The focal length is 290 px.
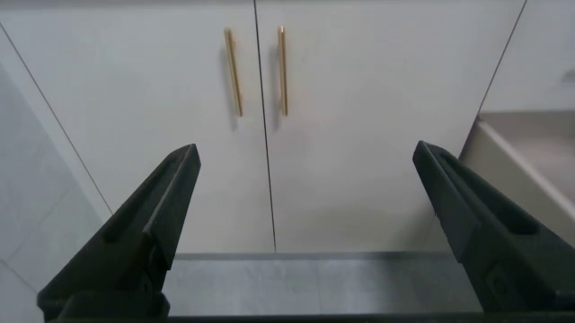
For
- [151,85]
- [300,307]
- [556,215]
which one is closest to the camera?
[556,215]

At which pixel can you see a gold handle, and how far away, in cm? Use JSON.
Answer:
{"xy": [233, 73], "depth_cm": 43.8}

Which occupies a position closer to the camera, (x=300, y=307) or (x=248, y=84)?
(x=248, y=84)

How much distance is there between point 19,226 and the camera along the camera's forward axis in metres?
0.507

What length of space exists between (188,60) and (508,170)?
55.3cm

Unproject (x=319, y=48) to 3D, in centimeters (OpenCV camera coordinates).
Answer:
(5.3, -17.6, 44.9)

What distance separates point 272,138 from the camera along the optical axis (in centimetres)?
55.6

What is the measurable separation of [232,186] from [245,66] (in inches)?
10.54

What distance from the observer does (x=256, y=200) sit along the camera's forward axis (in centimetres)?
66.1

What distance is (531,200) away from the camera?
0.433 metres

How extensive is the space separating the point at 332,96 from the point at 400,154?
19.7cm

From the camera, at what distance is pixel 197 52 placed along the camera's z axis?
1.477ft

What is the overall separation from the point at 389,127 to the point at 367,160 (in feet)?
0.269

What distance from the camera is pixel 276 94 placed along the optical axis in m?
0.498

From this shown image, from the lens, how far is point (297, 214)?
0.696 m

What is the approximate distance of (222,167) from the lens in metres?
0.596

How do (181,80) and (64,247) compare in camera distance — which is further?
(64,247)

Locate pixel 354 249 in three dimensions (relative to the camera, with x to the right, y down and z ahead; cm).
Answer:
(18.8, 23.8, 78.6)
